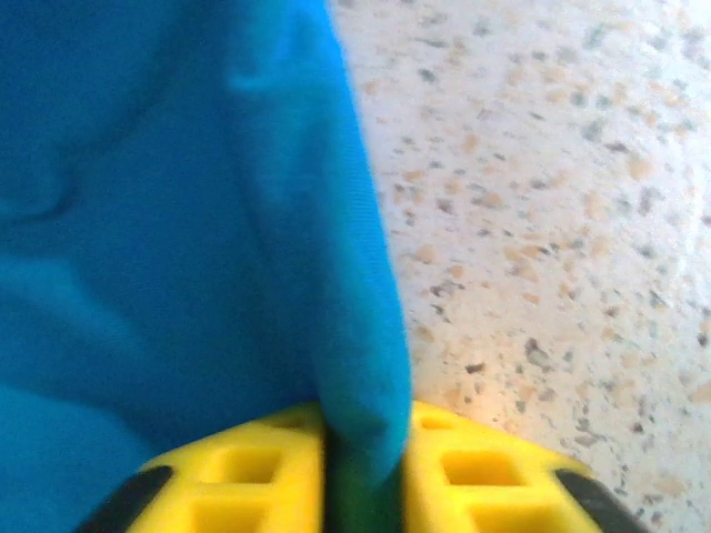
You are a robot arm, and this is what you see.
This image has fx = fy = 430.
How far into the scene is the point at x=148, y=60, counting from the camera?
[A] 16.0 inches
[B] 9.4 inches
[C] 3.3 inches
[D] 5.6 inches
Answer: [C] 3.3 inches
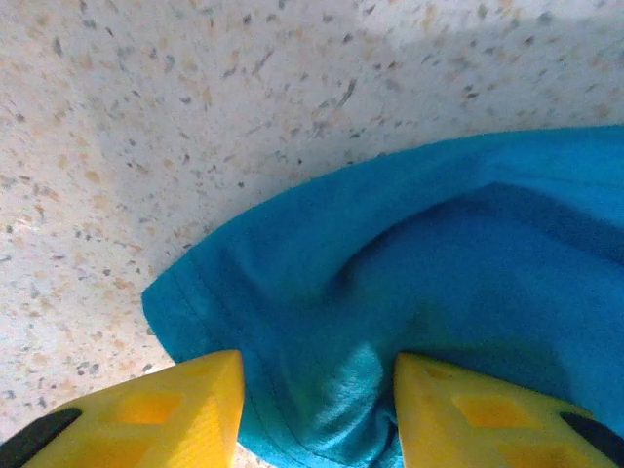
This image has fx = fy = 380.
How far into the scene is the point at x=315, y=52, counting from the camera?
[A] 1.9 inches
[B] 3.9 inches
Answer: [B] 3.9 inches
